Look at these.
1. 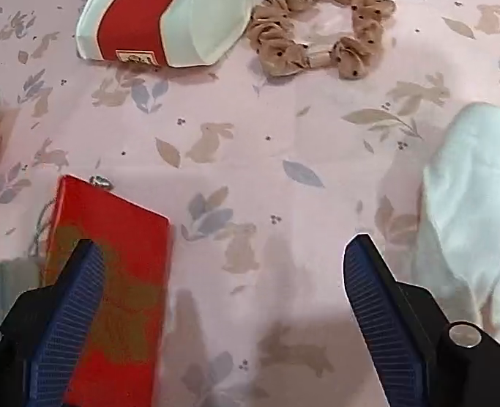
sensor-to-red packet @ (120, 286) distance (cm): 16.2
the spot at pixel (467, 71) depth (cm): 19.4
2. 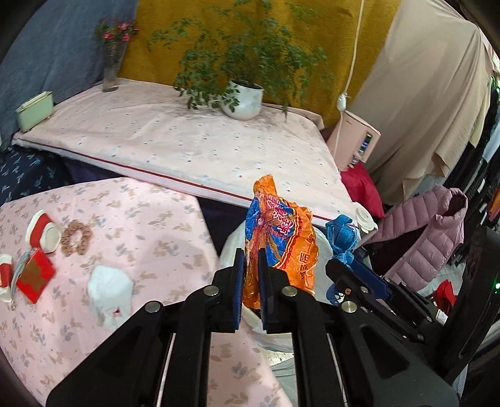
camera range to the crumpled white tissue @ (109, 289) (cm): 20.1
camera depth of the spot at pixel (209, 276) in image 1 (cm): 18.5
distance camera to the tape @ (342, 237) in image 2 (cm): 16.2
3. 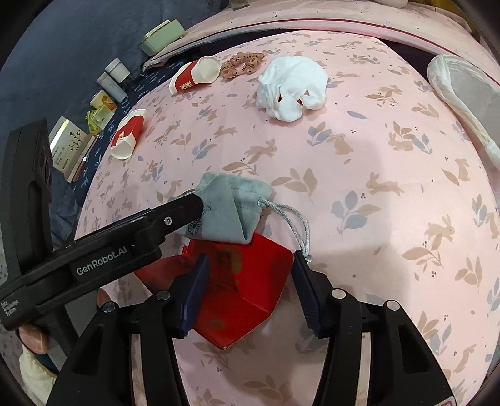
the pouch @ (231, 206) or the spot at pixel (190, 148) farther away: spot at pixel (190, 148)
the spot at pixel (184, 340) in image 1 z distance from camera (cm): 17.6
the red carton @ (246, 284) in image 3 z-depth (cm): 12.0
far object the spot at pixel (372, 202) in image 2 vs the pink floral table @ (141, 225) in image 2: spot at pixel (372, 202) in image 2
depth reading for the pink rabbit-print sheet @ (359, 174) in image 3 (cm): 12.5
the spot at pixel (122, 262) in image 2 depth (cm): 25.8
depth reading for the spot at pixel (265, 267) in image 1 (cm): 18.1
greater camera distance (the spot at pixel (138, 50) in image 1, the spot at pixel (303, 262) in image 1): spot at pixel (138, 50) in image 1
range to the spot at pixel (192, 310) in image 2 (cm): 6.5
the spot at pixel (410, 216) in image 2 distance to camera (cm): 62.5
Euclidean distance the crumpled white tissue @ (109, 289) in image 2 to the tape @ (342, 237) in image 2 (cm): 30.6
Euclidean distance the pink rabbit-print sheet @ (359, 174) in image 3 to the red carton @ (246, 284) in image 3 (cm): 11.1
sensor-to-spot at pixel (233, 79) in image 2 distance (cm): 63.1
